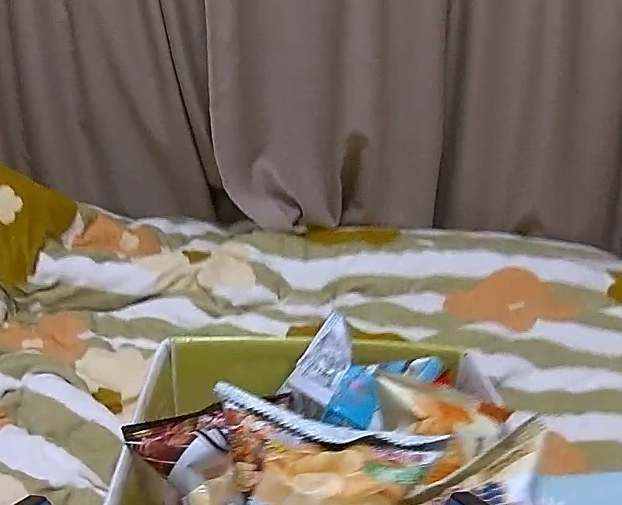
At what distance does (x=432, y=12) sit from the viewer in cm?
135.5

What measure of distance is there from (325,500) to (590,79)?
1492 millimetres

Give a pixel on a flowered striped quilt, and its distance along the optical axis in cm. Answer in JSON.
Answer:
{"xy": [418, 296], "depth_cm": 116.3}

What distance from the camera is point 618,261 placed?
1.409 meters

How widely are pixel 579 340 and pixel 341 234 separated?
60.9 cm

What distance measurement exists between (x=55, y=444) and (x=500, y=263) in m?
0.965

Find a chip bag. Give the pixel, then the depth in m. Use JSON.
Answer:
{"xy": [321, 489], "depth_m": 0.244}

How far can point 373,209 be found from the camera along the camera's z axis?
151.9cm

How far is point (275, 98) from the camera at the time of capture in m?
1.388

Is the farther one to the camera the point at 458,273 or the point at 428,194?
the point at 428,194

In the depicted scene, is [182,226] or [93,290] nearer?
[93,290]

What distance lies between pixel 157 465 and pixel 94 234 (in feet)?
3.192

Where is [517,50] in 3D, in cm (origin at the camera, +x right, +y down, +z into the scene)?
(52.6, -52.8, 139.9)

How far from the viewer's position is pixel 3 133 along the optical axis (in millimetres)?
1416

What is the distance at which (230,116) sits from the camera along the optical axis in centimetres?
134.4

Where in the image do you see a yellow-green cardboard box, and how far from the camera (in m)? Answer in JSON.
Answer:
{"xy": [225, 360], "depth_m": 0.453}

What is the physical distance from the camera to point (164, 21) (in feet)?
4.304

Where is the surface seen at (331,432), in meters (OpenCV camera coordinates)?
(0.010, 0.085, 0.274)

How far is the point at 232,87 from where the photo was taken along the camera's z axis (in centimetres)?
132.2

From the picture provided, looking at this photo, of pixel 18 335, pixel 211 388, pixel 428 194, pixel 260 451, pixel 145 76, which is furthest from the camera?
pixel 428 194
